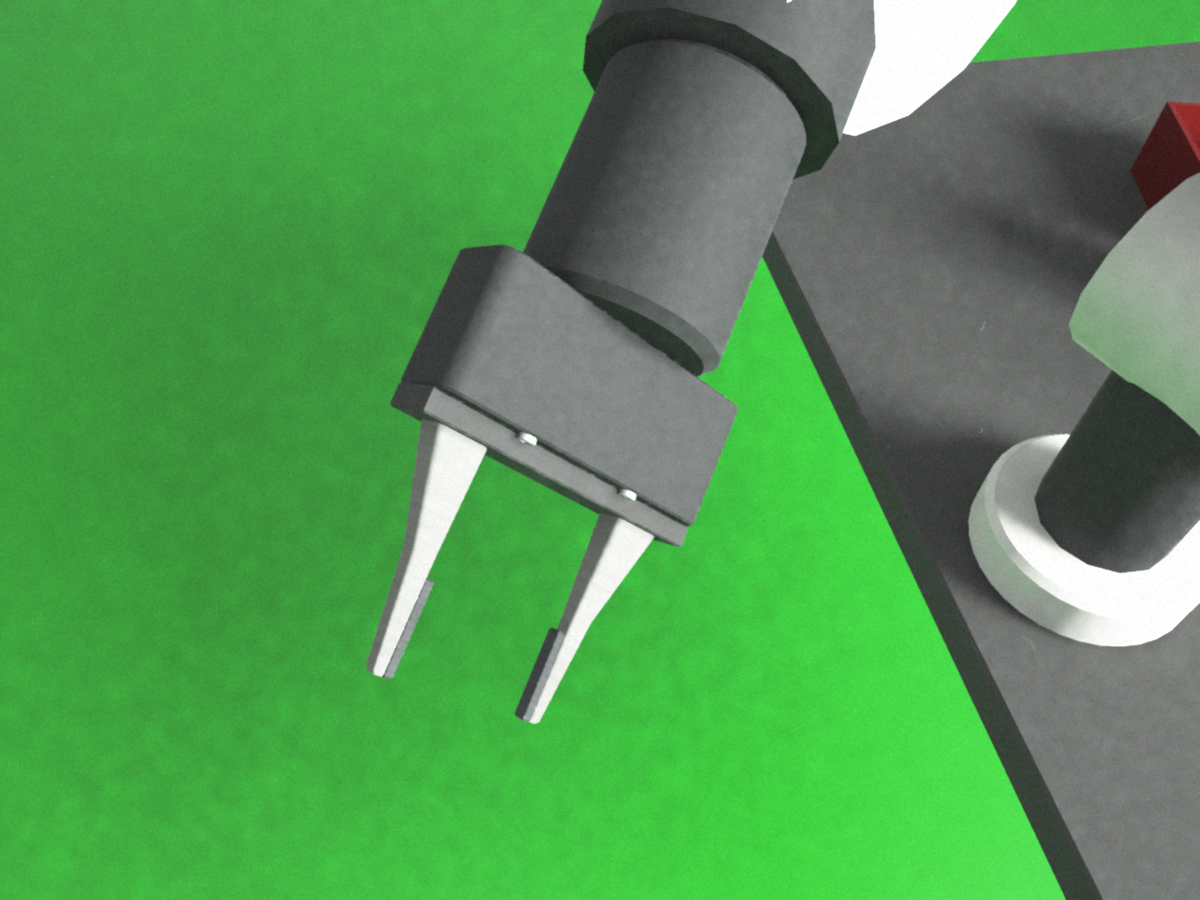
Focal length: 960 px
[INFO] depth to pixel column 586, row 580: 24.2 centimetres
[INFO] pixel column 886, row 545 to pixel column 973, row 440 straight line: 111.9 centimetres
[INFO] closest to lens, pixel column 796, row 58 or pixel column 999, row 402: pixel column 796, row 58
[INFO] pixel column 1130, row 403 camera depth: 43.0 centimetres
